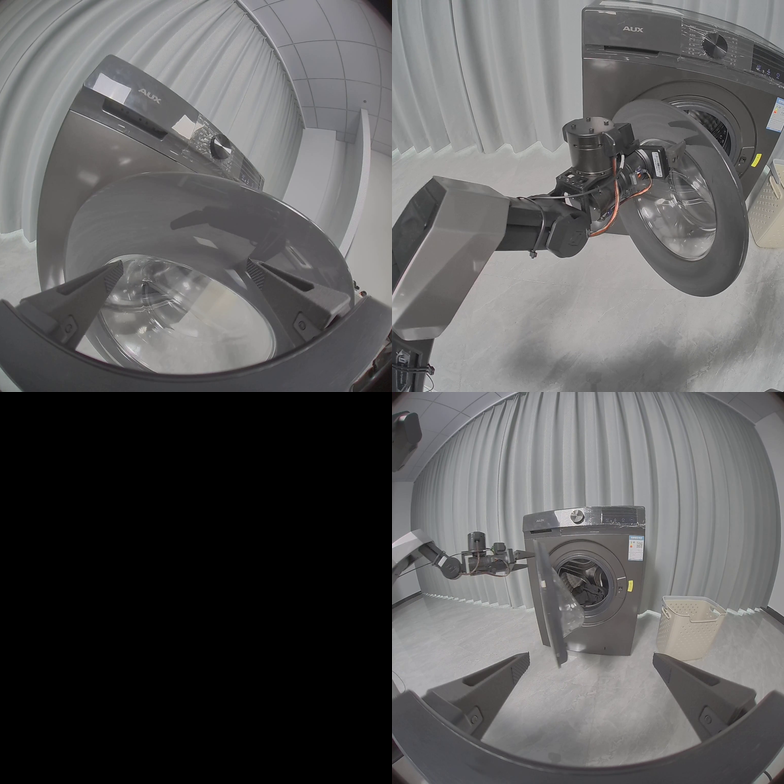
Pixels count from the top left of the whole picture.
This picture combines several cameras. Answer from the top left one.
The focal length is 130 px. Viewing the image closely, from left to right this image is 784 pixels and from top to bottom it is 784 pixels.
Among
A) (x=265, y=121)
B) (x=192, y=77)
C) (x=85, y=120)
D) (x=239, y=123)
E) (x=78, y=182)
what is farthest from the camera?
(x=265, y=121)

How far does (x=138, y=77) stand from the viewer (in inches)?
6.57

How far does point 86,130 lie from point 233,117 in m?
1.12

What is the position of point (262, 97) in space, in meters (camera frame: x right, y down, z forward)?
(0.734, -1.044, 1.150)

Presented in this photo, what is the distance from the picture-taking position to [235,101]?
3.185 ft

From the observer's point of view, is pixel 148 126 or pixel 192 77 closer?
pixel 148 126

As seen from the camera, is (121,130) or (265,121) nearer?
(121,130)

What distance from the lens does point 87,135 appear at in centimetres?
15.7

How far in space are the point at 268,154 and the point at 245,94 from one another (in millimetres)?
764

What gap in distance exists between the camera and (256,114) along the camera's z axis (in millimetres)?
1162

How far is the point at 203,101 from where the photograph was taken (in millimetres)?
812

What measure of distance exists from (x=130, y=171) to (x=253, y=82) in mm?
1538

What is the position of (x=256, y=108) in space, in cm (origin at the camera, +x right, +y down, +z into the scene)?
(63.2, -87.8, 114.5)

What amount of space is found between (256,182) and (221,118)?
0.75m

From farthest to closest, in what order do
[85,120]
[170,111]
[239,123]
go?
[239,123], [170,111], [85,120]

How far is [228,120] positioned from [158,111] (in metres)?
0.97

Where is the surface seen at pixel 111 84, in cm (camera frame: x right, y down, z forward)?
(-12.8, -17.8, 14.4)

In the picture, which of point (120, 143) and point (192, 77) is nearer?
point (120, 143)

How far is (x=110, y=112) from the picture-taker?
164 millimetres

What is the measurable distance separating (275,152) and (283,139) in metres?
0.30

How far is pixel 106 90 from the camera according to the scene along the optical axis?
0.14 metres

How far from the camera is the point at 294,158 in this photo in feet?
6.71

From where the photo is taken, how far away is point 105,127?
169mm
